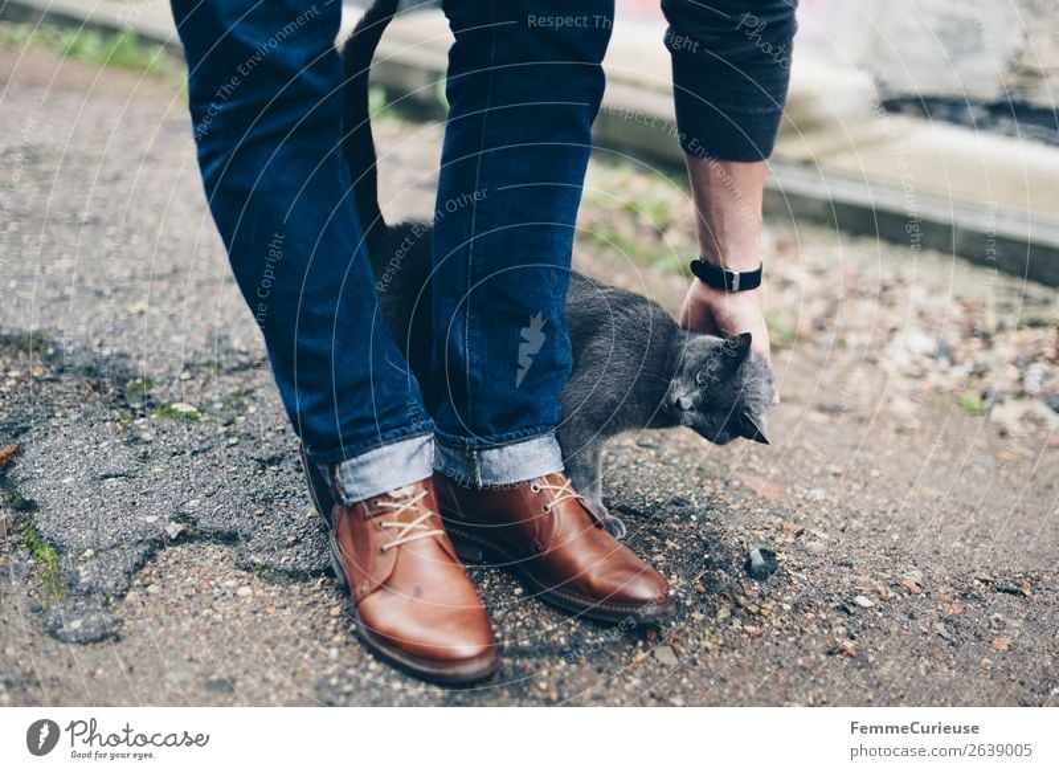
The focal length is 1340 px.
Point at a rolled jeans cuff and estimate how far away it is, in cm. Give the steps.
Location: (498, 461)
Edges: (434, 465), (561, 457)
Size in the image = √((561 − 434)² + (465 − 457)²) = 127 px
Actual size ≈ 12.1 cm
Depth = focal length × actual size / size in the image = 1340 × 12.1 / 127 = 127.7 cm
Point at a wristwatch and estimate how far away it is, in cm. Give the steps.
Location: (726, 277)
Edges: (691, 269), (760, 284)
Size in the image = √((760 − 691)² + (284 − 269)²) = 71 px
Actual size ≈ 7.5 cm
Depth = focal length × actual size / size in the image = 1340 × 7.5 / 71 = 141.5 cm
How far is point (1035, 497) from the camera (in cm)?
163.4
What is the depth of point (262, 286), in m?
1.151
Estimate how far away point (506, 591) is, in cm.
129.0
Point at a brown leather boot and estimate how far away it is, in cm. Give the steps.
Location: (553, 547)
Edges: (434, 478), (673, 611)
Size in the image = √((673 − 434)² + (611 − 478)²) = 274 px
Actual size ≈ 25.9 cm
Depth = focal length × actual size / size in the image = 1340 × 25.9 / 274 = 126.7 cm
